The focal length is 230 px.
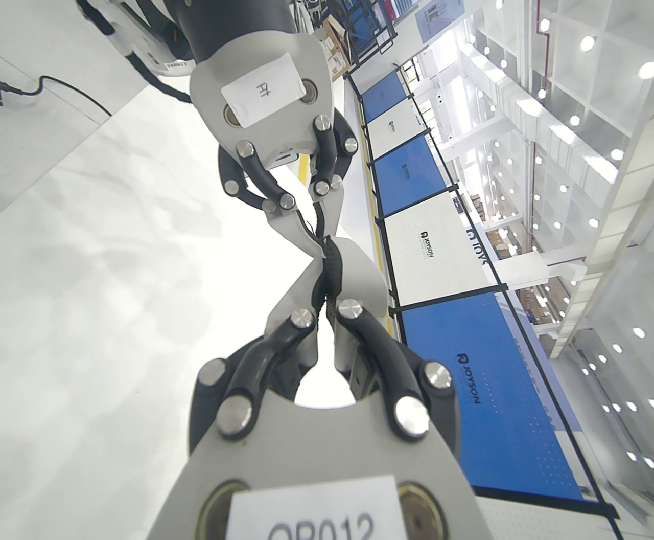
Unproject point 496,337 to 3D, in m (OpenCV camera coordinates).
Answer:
(1.071, 0.591, 1.583)

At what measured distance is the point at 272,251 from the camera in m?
0.384

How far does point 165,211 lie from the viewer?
27.2 centimetres

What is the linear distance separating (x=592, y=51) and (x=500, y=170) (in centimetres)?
219.2

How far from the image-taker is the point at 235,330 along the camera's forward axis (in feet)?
0.965

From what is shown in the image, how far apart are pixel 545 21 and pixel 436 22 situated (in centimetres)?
140.4

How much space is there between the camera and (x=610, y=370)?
4075 mm

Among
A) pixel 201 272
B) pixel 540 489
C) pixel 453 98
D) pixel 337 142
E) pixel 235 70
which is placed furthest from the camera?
pixel 453 98

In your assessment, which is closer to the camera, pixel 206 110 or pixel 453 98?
pixel 206 110

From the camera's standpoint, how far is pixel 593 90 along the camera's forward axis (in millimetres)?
2752

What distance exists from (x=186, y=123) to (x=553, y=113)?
16.236ft

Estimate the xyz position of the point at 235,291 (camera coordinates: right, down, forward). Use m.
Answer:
(-0.148, 0.053, 0.310)

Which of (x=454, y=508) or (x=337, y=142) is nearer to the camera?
(x=454, y=508)

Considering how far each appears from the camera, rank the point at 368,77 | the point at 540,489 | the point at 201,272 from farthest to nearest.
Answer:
1. the point at 368,77
2. the point at 540,489
3. the point at 201,272

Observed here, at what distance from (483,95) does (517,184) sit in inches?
72.43

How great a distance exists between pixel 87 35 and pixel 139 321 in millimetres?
1285

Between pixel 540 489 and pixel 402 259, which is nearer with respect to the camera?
pixel 540 489

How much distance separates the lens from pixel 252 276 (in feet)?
1.114

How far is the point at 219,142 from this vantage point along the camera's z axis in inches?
4.60

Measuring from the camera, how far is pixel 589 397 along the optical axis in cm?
420.1

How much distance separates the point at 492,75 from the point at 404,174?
10.374 feet

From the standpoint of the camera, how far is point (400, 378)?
63 millimetres

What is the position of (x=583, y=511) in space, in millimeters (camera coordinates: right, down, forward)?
(1114, 1196, 1032)
